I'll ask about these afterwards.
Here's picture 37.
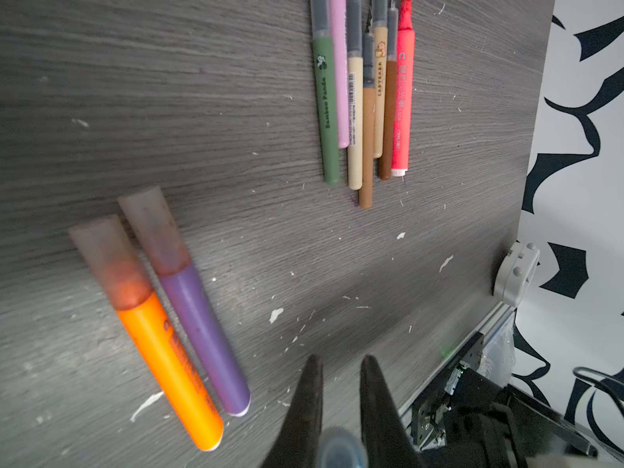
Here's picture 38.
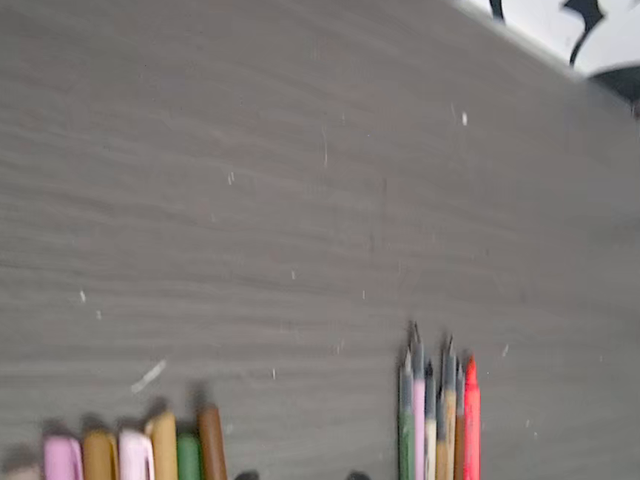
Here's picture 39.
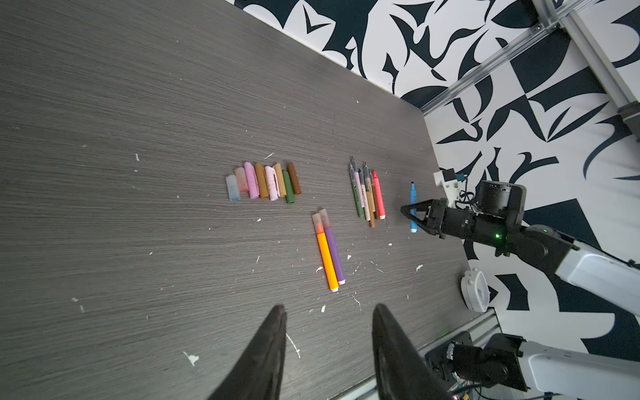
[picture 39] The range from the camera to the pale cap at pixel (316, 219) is 42.9cm.
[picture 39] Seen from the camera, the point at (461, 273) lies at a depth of 68.7cm.
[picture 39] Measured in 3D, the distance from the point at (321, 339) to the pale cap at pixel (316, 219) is 18.8cm.
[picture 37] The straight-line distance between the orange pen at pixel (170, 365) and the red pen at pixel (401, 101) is 21.1cm.
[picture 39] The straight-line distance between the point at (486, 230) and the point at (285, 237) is 38.7cm.
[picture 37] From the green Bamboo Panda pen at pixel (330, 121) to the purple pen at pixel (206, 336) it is 13.4cm.
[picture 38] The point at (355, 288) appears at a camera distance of 38.3cm.
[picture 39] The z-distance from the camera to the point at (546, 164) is 65.8cm.
